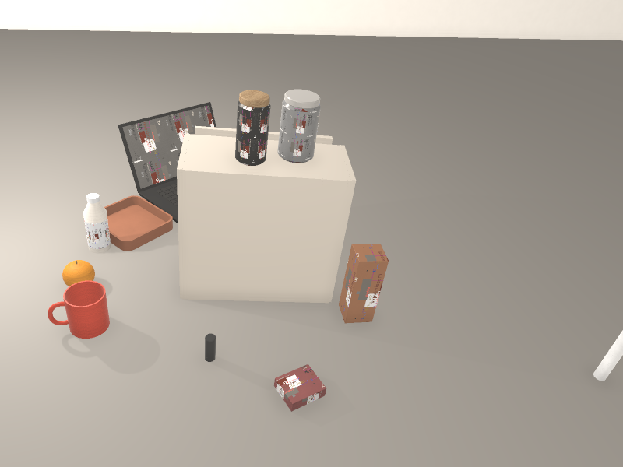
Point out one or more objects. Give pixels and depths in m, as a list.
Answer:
- mug [84, 316]: 1.116 m
- cylinder [209, 347]: 1.118 m
- jar [298, 125]: 1.115 m

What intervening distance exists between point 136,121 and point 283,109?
26.98 inches

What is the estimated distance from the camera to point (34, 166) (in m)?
1.706

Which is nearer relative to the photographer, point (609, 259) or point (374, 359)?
point (374, 359)

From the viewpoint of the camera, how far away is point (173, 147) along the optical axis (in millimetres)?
1707

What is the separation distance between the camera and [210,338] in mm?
1114

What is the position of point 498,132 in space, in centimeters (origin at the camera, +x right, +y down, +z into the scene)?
(89.2, -48.2, 247.2)

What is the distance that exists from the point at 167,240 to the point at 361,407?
73.2 cm

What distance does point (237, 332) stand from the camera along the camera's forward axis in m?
1.227

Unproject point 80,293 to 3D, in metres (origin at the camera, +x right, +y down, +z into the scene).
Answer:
(-0.525, 0.137, 1.176)

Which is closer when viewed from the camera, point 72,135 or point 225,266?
point 225,266

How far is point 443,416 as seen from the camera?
3.634 feet

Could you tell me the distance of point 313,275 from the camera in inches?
50.82

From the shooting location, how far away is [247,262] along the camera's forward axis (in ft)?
4.085

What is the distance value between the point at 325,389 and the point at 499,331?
1.728 ft

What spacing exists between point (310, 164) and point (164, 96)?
1382 mm

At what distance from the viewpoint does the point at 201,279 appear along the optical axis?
126.1 cm

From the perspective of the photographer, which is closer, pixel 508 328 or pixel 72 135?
pixel 508 328
